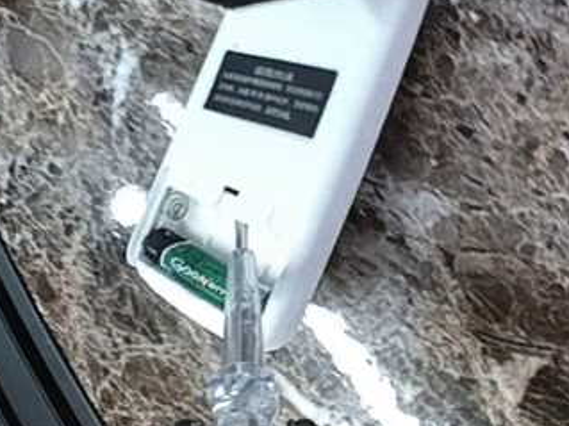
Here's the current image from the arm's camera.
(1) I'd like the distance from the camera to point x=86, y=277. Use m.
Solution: 0.205
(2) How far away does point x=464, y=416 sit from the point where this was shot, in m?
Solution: 0.159
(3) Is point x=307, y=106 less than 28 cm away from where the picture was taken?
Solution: Yes.
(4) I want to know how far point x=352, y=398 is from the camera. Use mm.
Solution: 170
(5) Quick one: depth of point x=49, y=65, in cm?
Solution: 21.2
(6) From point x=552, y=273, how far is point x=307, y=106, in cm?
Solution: 7.8
